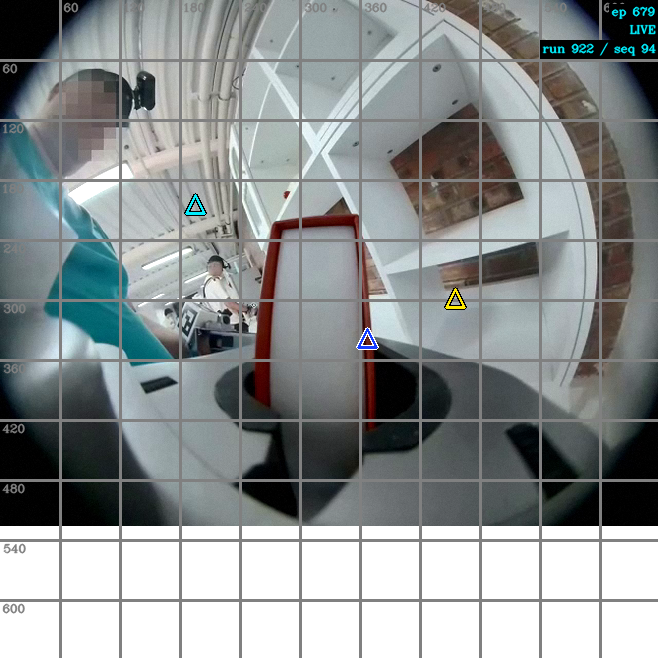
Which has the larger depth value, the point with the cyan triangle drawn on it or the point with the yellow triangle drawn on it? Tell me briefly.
The point with the cyan triangle drawn on it is deeper.

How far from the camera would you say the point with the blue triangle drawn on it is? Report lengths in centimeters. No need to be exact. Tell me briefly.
I'd estimate 6 cm.

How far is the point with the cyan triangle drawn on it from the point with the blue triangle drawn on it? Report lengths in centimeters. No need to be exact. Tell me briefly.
About 348 cm, straight-line.

